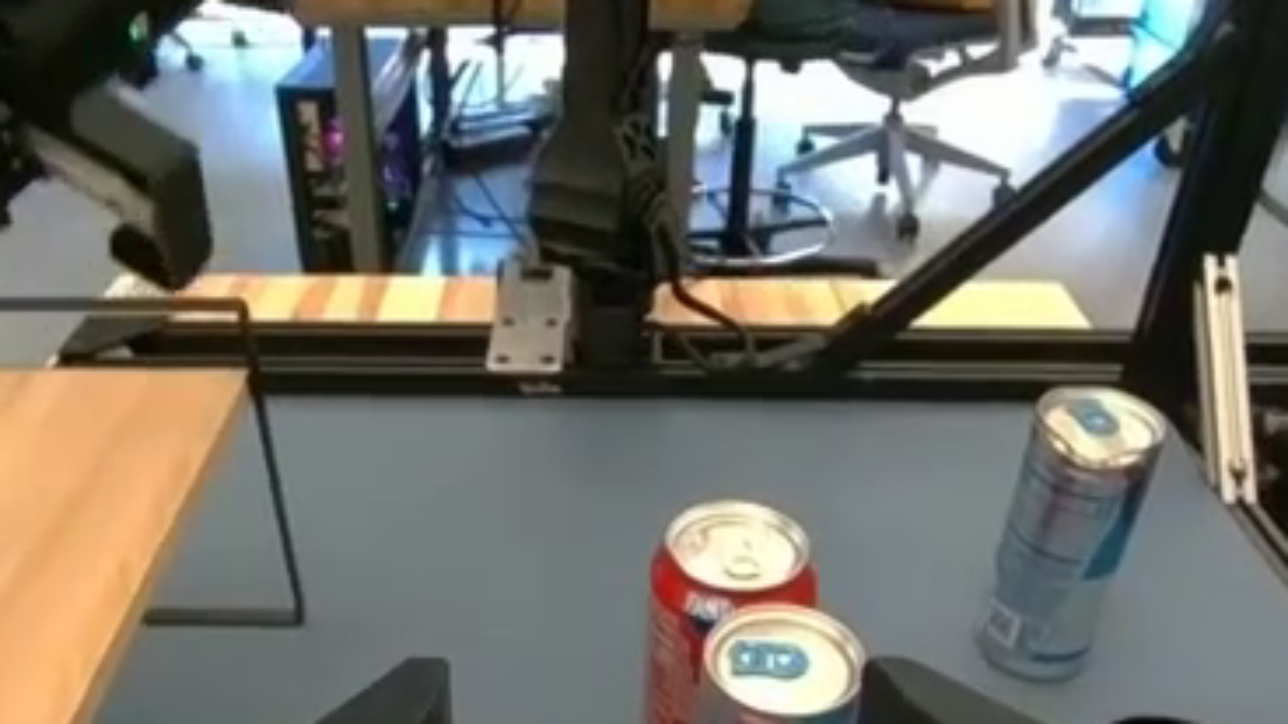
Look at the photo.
If this photo were flipped left-to-right, on which side would the blue-and-silver can near (1104, 431) appear, left or right? Left
Suppose the image is mirrored across its vertical midline. Is the blue-and-silver can near (1104, 431) then right or left of centre? Left
